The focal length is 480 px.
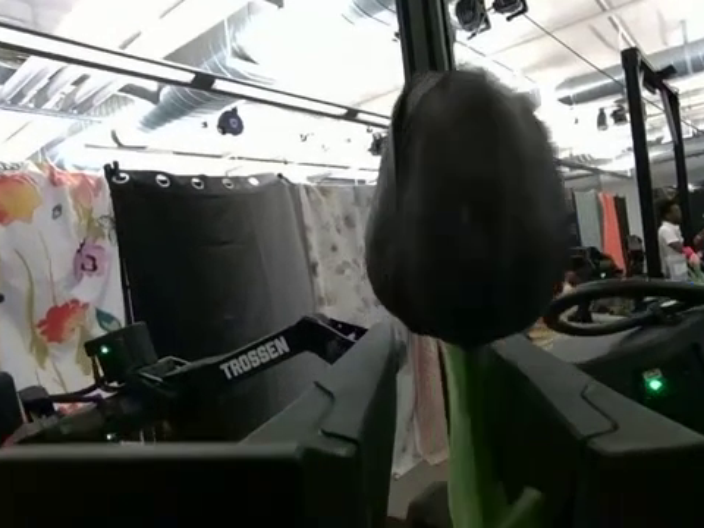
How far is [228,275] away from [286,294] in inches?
13.21

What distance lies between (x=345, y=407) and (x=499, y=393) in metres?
0.036

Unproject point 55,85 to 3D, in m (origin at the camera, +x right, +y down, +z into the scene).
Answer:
(-1.997, -1.203, 3.340)

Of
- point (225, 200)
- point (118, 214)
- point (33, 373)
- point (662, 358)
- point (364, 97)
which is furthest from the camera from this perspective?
point (364, 97)

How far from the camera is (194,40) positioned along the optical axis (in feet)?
9.376

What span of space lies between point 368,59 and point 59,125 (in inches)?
104.25

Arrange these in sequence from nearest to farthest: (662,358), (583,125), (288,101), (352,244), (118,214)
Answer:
(662,358)
(118,214)
(352,244)
(288,101)
(583,125)

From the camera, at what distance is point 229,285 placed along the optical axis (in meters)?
2.196

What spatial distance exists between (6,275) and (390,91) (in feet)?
9.988

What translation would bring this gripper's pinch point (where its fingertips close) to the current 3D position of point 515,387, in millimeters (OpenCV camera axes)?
(9, 3, -29)

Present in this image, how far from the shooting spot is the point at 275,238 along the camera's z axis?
2420mm

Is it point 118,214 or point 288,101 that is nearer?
point 118,214

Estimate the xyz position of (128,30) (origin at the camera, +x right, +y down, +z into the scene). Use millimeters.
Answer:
(-1209, -1270, 2656)

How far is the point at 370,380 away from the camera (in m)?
0.074

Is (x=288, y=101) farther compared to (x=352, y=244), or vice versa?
(x=288, y=101)

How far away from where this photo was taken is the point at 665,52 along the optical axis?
12.863ft

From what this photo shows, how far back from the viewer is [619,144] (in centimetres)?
447.0

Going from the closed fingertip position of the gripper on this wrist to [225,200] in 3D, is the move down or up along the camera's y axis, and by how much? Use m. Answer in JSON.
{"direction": "up", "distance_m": 0.313}

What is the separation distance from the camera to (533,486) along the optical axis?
0.075 m

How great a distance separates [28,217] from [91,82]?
217.7 cm

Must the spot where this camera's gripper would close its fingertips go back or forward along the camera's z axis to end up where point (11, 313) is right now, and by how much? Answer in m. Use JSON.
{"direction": "forward", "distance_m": 1.431}

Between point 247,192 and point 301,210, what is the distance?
33.8cm

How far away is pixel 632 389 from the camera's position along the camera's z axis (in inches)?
7.90

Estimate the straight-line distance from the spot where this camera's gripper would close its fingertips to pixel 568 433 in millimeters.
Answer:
48

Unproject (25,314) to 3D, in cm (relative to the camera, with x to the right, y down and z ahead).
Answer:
(-102.5, 16.0, 157.3)

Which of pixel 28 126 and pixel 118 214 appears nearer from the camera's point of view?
pixel 118 214

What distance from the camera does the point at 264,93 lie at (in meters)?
3.064
